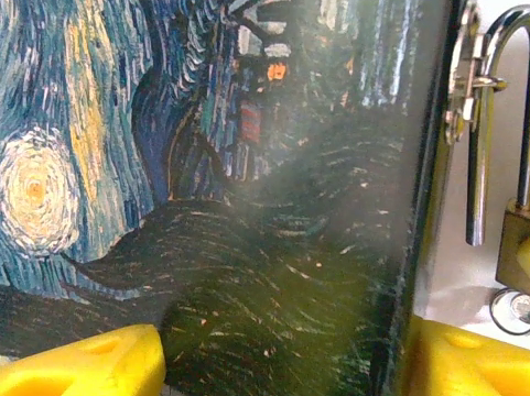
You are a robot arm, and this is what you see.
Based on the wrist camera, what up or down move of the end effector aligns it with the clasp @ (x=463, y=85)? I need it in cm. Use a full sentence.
Looking through the wrist camera, the vertical separation between the gripper's forward line and the clasp @ (x=463, y=85) is 5.7 cm up.
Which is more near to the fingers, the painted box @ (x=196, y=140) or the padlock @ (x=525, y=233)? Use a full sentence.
Comparing distances from the fingertips to the painted box @ (x=196, y=140) and to the padlock @ (x=525, y=233), the shorter one belongs to the painted box.
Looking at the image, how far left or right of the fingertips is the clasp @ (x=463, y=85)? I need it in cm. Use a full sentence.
For the fingers to line up with the clasp @ (x=463, y=85), the hand should shift 2.6 cm right.
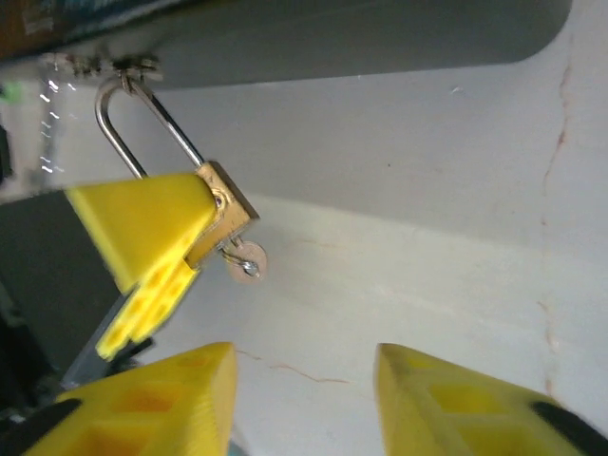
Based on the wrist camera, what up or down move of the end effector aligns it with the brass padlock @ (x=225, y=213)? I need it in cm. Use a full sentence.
Looking through the wrist camera, the vertical separation between the gripper's forward line and the brass padlock @ (x=225, y=213) is 2.0 cm up.
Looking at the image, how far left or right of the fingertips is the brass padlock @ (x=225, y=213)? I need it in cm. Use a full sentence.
For the fingers to line up with the brass padlock @ (x=225, y=213), the hand should shift 2.7 cm left.
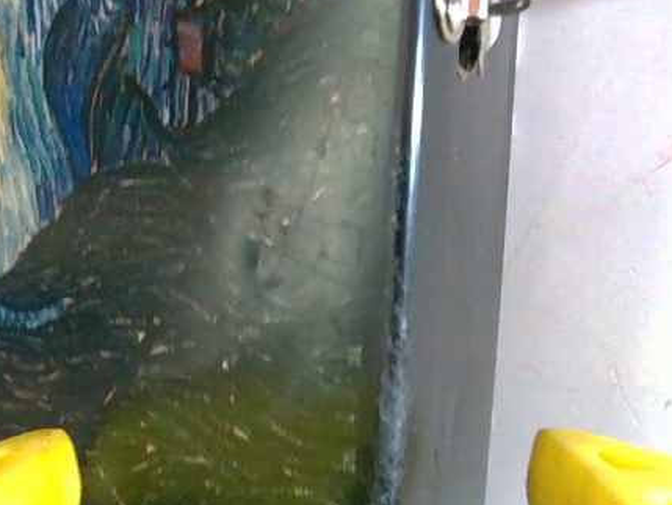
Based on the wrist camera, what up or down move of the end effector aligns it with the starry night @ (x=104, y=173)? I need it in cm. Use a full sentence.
Looking through the wrist camera, the vertical separation between the gripper's forward line and the starry night @ (x=104, y=173) is 4.4 cm up.
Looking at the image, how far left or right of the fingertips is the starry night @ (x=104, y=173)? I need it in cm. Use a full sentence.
For the fingers to line up with the starry night @ (x=104, y=173), the hand should shift 2.7 cm left.
